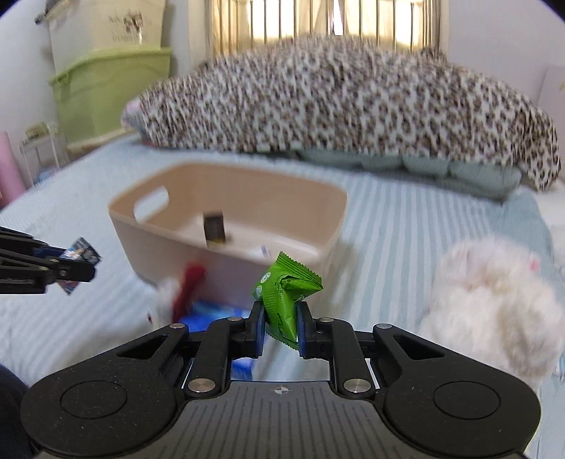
[request] I'd like to know which is nearer the camera: the spot at (358,46) or the spot at (208,237).
[reply] spot at (208,237)
[request] What's the depth of the spot at (294,52) in this frame in centimetres? Number only.
[reply] 65.2
[request] Guess how far the spot at (238,188) is from the lens. Answer in centimetres. Number only.
[reply] 42.6
[request] Can you tell how far the spot at (478,334) is from the camera in centimetres? Number only.
[reply] 17.6
[request] I'd like to know the distance between the spot at (370,77) and the spot at (358,46). Answer in centimetres. Number only.
[reply] 21.4
[request] Is the spot at (370,77) nearer to the camera than the spot at (69,276), or the other way round?
[reply] spot at (69,276)
[request] Measure the spot at (478,334) to the spot at (294,52), straight line. Answer in centimetres. Number only.
[reply] 84.2
